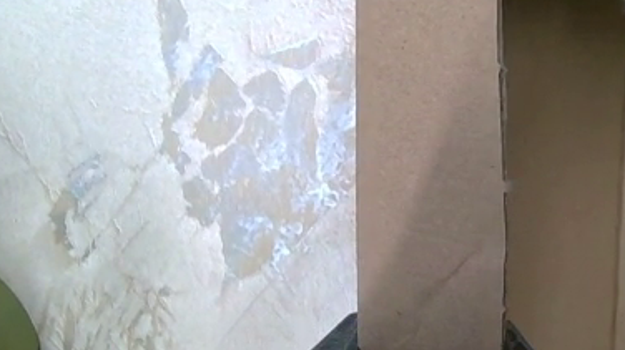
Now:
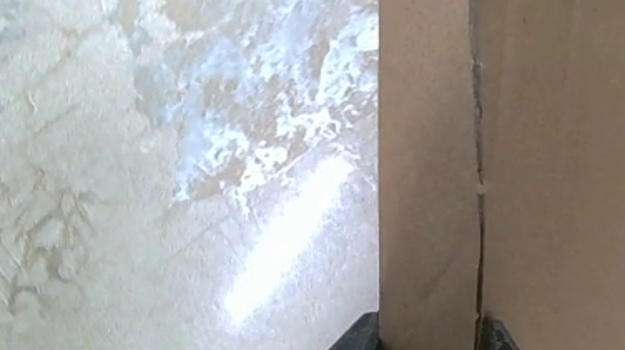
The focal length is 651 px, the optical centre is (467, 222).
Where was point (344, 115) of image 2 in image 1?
[340, 185]
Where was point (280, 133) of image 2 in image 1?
[294, 210]
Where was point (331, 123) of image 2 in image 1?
[331, 194]
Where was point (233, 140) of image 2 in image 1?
[261, 223]
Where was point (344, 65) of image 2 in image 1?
[332, 145]
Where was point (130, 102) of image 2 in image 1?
[183, 210]
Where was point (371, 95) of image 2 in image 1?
[357, 164]
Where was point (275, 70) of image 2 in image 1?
[281, 162]
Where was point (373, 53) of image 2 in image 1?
[351, 131]
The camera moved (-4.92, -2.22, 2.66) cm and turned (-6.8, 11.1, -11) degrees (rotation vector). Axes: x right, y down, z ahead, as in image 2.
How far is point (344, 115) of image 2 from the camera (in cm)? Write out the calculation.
In image 1: (340, 185)
Lens distortion: small
With the camera's turn undone = (340, 185) rotated by (6.8, -11.1, 11) degrees = (218, 64)
Disparity in x = 218 - 344 = -126 px
Pixels from centre = 218 - 467 = -249 px
Depth = (focal length · move right - pixels from centre · move ahead) / disparity = (651 · (-4.92) - (-249) · 2.66) / (-126) = (-3202.92 - (-662.34)) / (-126) = -2540.58 / (-126) = 20.2 cm
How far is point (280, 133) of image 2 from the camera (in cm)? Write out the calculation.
In image 1: (294, 210)
Lens distortion: small
With the camera's turn undone = (294, 210) rotated by (6.8, -11.1, 11) degrees = (161, 80)
Disparity in x = 161 - 280 = -119 px
Pixels from centre = 161 - 467 = -306 px
Depth = (focal length · move right - pixels from centre · move ahead) / disparity = (651 · (-4.92) - (-306) · 2.66) / (-119) = (-3202.92 - (-813.96)) / (-119) = -2388.96 / (-119) = 20.1 cm
